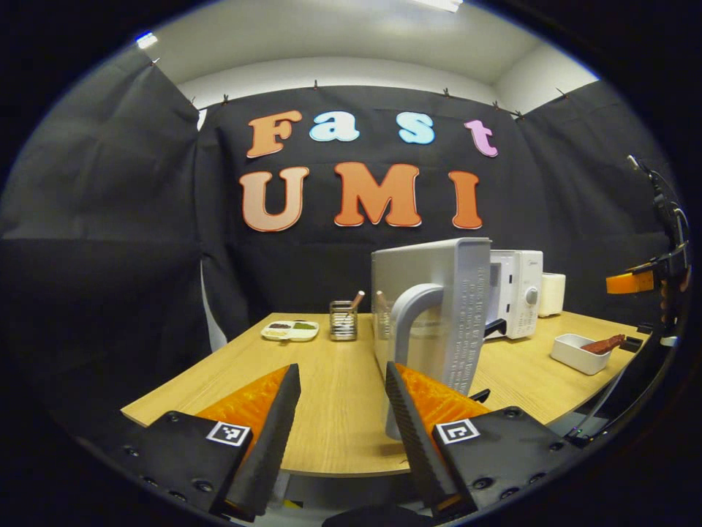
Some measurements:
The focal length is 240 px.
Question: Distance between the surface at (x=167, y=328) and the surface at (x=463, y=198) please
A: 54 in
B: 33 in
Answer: A: 54 in

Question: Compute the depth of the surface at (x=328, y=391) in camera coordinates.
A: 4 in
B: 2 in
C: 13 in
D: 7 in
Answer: C: 13 in

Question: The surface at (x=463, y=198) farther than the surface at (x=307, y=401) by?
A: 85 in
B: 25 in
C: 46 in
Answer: B: 25 in

